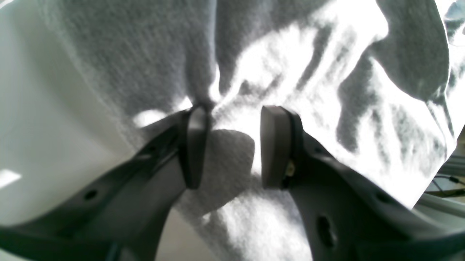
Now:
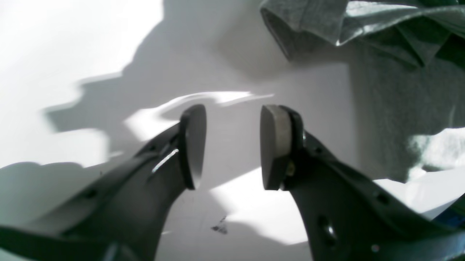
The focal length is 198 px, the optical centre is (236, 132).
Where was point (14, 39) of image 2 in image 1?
out of view
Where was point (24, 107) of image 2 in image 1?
out of view
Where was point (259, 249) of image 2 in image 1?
out of view
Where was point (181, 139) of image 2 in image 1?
on the gripper
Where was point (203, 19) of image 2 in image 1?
out of view
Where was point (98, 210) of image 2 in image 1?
on the gripper
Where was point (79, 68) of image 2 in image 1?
out of view
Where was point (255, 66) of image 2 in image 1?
[75, 150]
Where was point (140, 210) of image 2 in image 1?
on the gripper
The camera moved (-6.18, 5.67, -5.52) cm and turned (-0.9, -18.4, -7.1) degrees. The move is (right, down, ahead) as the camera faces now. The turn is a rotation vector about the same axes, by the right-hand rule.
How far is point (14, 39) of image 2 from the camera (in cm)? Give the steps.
Match in image 1: out of view, so can't triangulate
Depth by eye: about 18.3 cm
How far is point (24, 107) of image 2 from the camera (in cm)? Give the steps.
Match in image 1: out of view, so can't triangulate
Depth by eye: about 19.0 cm
